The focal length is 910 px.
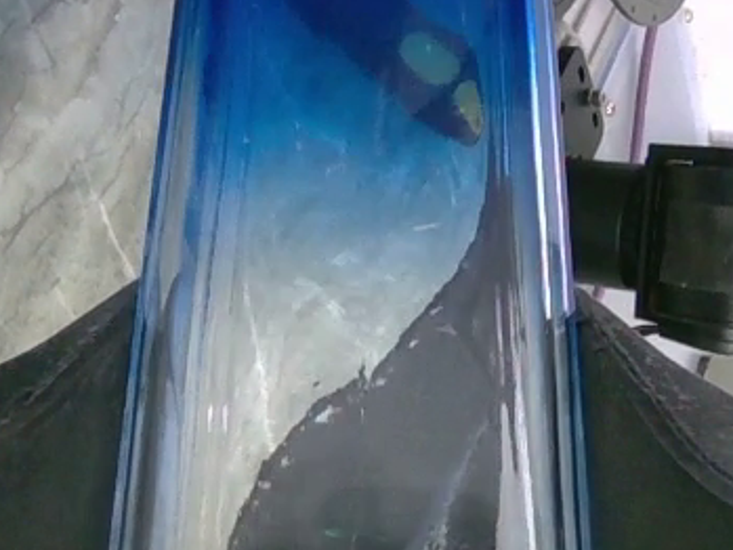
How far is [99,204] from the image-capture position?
261 millimetres

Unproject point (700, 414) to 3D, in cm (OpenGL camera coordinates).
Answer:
(3.3, -1.4, -9.0)

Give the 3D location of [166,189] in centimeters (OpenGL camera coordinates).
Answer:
(-2.8, 1.2, -12.7)

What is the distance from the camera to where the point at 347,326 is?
121 millimetres

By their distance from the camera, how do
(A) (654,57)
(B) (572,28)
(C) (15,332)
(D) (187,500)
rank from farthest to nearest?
1. (A) (654,57)
2. (B) (572,28)
3. (C) (15,332)
4. (D) (187,500)

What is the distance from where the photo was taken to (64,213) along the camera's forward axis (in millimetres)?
252

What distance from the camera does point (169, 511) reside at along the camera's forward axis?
0.114m

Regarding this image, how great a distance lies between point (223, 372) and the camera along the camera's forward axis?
119mm

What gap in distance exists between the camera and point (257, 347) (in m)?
0.120

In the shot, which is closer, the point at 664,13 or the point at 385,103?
the point at 385,103

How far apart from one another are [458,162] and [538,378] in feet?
0.106

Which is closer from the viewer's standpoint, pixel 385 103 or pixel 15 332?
pixel 385 103

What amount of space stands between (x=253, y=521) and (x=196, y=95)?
5.9 cm

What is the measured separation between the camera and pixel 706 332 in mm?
385

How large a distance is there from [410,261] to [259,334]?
0.023 meters

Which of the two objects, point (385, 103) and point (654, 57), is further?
point (654, 57)

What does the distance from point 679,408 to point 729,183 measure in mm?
304

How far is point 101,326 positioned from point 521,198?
0.060 meters

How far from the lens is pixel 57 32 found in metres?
0.241

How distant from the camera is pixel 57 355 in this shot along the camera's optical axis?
10.8cm

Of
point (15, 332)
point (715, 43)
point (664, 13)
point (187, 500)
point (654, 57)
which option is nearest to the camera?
point (187, 500)

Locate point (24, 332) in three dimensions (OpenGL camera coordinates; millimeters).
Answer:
(-91, -15, -248)
